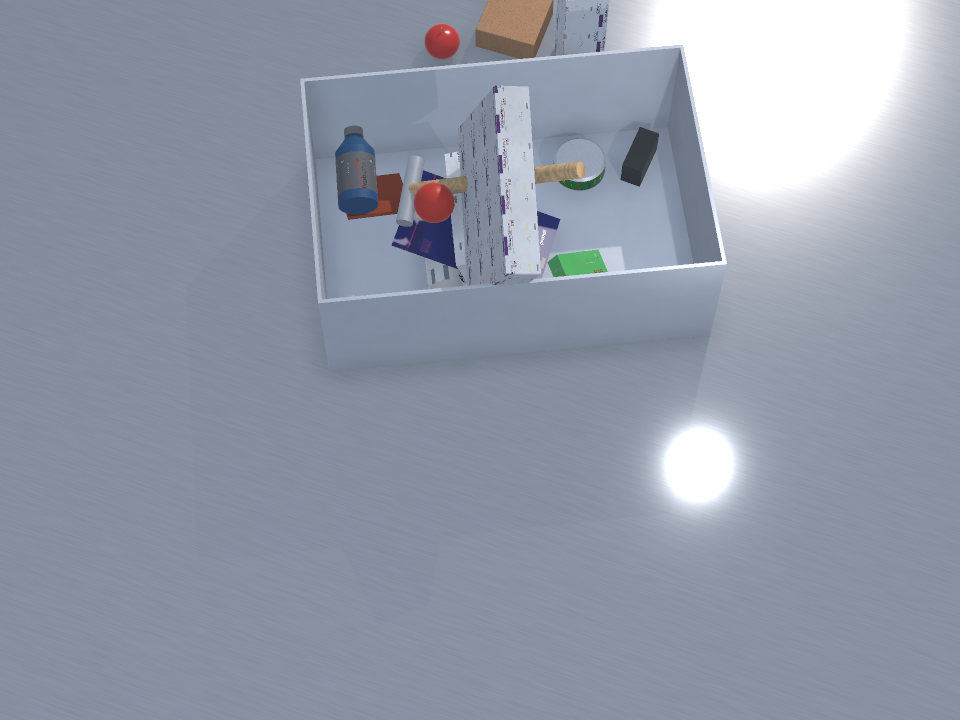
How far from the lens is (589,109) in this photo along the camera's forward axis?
2997 millimetres

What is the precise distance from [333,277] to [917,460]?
3.125 feet

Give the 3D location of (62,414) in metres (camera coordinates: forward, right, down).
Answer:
(2.828, -0.642, 0.084)

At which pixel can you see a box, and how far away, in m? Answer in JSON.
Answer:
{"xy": [499, 190], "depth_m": 2.642}

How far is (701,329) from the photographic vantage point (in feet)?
9.420

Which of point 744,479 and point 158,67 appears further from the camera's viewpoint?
point 158,67

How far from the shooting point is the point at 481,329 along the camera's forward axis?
279.1 cm

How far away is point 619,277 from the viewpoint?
2695 millimetres

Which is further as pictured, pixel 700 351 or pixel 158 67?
pixel 158 67

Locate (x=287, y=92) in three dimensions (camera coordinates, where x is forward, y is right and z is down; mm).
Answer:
(3103, -325, -451)

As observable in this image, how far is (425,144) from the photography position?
119.48 inches

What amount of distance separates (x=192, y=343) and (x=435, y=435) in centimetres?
41.5

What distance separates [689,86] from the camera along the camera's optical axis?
9.319ft

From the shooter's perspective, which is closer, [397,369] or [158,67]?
[397,369]

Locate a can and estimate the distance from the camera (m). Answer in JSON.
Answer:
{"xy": [584, 154], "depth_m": 3.000}

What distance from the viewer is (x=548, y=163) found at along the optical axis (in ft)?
9.955

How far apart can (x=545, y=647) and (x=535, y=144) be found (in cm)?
86.8

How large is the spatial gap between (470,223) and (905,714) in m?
0.958

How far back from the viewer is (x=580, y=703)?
8.589 feet
